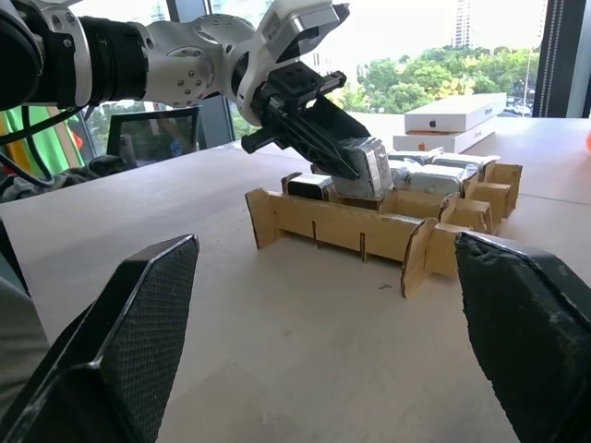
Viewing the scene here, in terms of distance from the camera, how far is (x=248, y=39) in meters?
0.297

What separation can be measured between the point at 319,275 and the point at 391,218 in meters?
0.064

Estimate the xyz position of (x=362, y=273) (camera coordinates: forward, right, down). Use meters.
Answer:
(0.259, 0.050, 0.038)

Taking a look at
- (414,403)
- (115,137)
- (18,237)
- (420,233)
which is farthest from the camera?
(115,137)

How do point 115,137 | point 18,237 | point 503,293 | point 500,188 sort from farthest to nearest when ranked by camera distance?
point 115,137, point 18,237, point 500,188, point 503,293

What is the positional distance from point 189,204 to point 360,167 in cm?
26.0

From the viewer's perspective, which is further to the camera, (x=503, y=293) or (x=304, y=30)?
(x=304, y=30)

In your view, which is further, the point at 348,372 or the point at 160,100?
the point at 160,100

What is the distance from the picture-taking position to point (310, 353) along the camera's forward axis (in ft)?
0.633

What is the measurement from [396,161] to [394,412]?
8.53 inches

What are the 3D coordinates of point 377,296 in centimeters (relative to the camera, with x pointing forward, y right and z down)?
(23.1, 5.4, 4.9)

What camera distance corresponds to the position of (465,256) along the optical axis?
3.71 inches

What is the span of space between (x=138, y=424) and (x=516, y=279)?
0.248 ft

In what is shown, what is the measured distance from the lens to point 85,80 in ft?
0.814

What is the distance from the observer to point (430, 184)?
0.936ft

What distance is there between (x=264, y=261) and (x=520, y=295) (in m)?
0.233

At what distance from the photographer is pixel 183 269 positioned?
0.297ft

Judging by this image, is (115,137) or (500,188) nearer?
(500,188)

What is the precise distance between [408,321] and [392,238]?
6.4 cm

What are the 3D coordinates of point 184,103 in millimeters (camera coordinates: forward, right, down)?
(314, -92, -99)

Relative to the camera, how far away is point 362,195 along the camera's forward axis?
0.277 m

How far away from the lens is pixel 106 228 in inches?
16.25

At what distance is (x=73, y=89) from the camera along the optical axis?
248 millimetres
